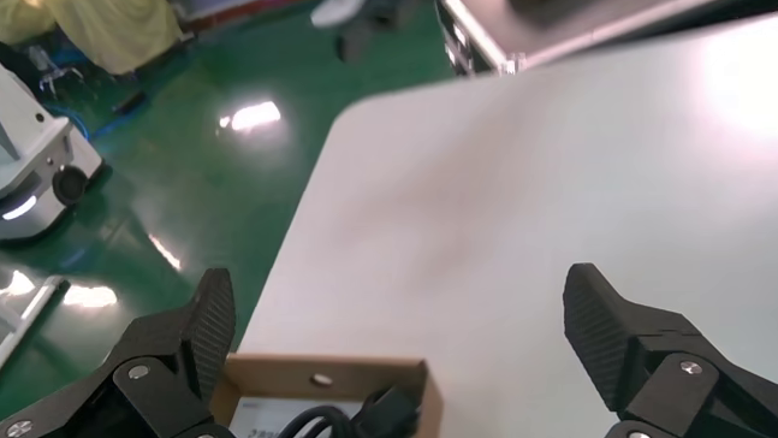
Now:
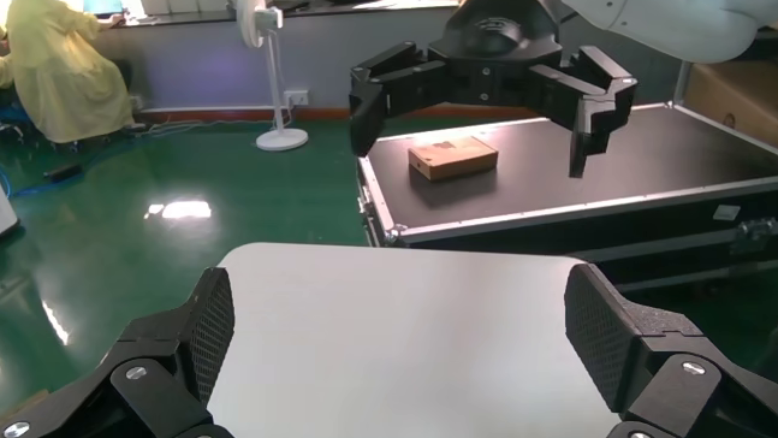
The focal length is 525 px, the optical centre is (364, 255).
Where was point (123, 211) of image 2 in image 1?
[196, 130]
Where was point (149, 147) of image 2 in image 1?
[205, 57]
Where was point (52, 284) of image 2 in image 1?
[152, 215]
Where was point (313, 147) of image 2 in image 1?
[372, 11]
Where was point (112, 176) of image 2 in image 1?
[176, 95]
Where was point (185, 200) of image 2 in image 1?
[253, 104]
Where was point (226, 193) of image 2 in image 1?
[292, 86]
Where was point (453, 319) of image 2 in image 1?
[677, 129]
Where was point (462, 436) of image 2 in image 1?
[762, 283]
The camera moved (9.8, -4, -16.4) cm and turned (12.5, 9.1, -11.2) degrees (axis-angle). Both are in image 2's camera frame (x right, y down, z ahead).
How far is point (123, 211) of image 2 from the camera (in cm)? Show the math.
Same point in image 1: (196, 130)
Lens distortion: small
With the camera's turn undone = (196, 130) rotated by (-12.5, -9.1, 11.2) degrees = (124, 203)
Parallax in y = 203 - 211 = -8 px, too small to triangulate
Estimated depth ~ 284.4 cm
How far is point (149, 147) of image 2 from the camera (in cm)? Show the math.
Same point in image 1: (205, 57)
Lens distortion: small
With the camera's turn undone = (205, 57) rotated by (-12.5, -9.1, 11.2) degrees = (154, 138)
Parallax in y = 138 - 147 = -9 px, too small to triangulate
Estimated depth ~ 358.5 cm
